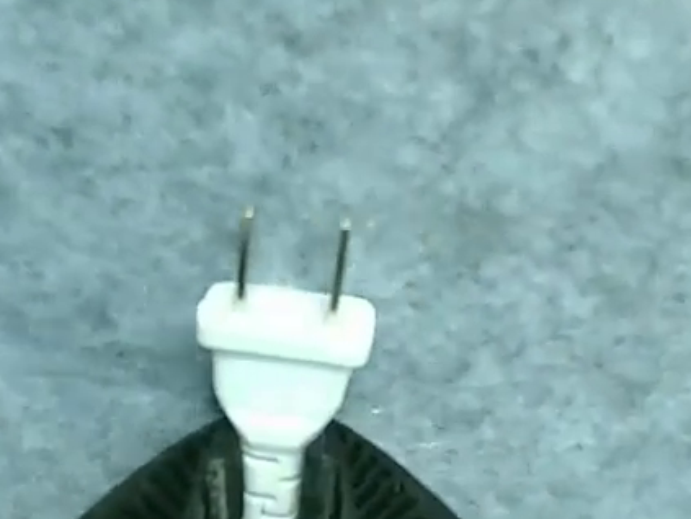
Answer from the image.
In terms of distance to the camera, which is greater: pixel [200, 472] or pixel [588, 328]? Answer in a sentence. Depth comparison of pixel [200, 472] and pixel [588, 328]: the farther is pixel [588, 328].
Pixel [110, 510] or pixel [61, 464]: which one is farther away from the camera? Answer in a sentence. Of pixel [110, 510] and pixel [61, 464], the camera is farther from pixel [61, 464].
How distant is pixel [110, 510] from pixel [588, 328]? Answer in a sentence. In the real scene, pixel [588, 328] and pixel [110, 510] are separated by 92 millimeters, point to point.
Please report the distance between the lens and pixel [337, 263]. Answer in a sentence. Relative to the camera, pixel [337, 263] sits at a depth of 136 millimeters.
How far into the scene is pixel [499, 141], counting from the camera? Answer in a sentence. From where the picture was taken, pixel [499, 141] is about 131 millimeters away.
What's the depth to pixel [270, 164]? Answer in a sentence. From where the picture was taken, pixel [270, 164] is about 131 millimeters away.
